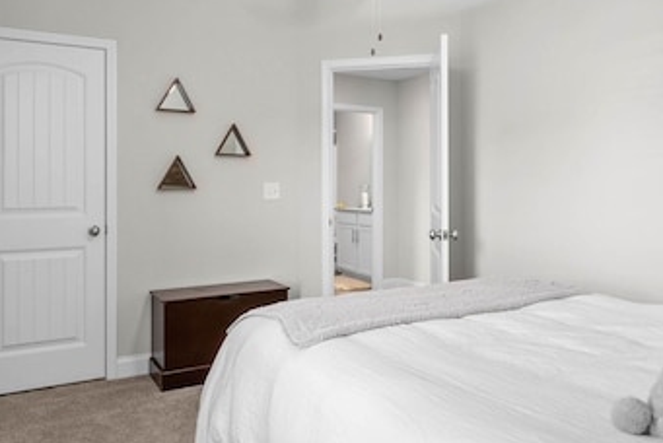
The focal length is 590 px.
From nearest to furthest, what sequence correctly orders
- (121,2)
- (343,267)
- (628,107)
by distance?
(628,107), (121,2), (343,267)

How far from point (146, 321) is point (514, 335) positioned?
2483mm

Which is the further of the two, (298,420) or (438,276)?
(438,276)

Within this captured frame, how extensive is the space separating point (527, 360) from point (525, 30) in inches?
97.6

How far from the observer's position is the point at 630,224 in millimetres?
2993

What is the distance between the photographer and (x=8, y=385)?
336 centimetres

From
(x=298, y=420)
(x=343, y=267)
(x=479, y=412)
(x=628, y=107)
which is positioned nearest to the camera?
(x=479, y=412)

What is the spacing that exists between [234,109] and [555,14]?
205 centimetres

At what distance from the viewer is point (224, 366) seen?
2085mm

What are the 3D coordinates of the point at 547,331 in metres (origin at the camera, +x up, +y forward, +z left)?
(-0.36, 2.01, -0.71)

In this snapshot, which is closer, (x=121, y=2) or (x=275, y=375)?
(x=275, y=375)

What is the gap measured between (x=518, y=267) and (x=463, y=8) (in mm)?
1785

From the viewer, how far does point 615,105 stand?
3.03 meters

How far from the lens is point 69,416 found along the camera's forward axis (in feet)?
10.1

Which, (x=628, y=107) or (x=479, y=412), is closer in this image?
(x=479, y=412)

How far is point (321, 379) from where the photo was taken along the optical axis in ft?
5.17

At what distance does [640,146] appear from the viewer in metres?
2.91

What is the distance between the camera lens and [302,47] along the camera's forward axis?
13.3 ft

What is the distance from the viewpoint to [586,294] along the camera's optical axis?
8.38 ft

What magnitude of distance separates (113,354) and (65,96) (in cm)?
157

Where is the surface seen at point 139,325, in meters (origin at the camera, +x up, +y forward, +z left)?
(-0.63, 3.70, 1.19)

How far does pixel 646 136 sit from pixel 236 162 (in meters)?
2.40

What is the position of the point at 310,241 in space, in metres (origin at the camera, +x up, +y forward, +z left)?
(-0.13, 4.18, 0.15)
